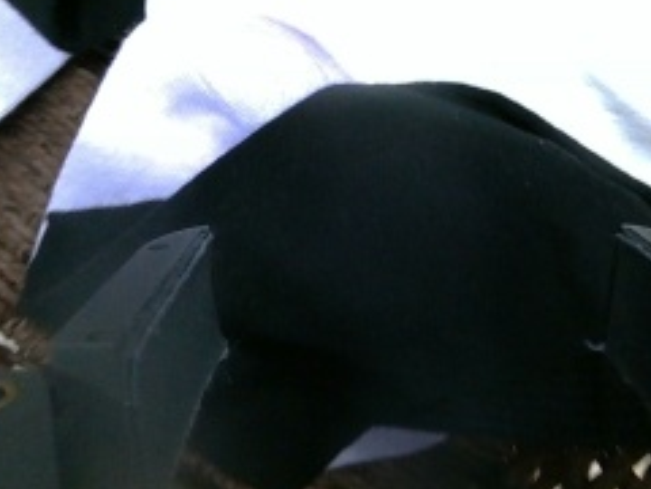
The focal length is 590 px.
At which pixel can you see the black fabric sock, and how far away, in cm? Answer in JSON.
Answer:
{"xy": [410, 240], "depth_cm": 14.0}

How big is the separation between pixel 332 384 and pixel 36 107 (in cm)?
11.2

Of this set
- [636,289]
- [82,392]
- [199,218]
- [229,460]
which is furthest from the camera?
[229,460]

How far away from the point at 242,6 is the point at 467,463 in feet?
0.444

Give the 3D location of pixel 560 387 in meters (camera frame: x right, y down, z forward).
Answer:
(0.054, 0.033, 0.133)

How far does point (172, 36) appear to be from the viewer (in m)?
0.135

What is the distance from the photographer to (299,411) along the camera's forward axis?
0.501ft

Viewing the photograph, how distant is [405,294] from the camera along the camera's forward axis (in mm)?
142

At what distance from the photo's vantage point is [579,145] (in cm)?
15.3

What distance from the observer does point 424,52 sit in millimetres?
149

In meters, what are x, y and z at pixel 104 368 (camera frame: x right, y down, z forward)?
(-0.024, 0.013, 0.066)

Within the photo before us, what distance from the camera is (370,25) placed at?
0.481ft

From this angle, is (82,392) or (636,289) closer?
(82,392)

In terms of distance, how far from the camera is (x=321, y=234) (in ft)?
0.464

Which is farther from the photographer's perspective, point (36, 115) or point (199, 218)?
point (36, 115)

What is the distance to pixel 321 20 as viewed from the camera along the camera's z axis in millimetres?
144

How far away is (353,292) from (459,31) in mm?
72

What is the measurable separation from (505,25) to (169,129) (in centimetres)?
8.8

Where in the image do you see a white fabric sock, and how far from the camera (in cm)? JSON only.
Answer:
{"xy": [492, 25], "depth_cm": 14.7}
